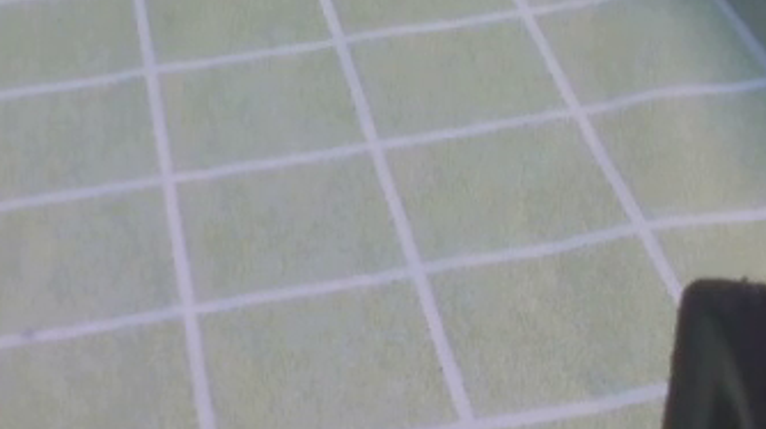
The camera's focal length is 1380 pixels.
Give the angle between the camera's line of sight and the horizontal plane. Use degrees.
46
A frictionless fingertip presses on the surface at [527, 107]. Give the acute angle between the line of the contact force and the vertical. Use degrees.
0
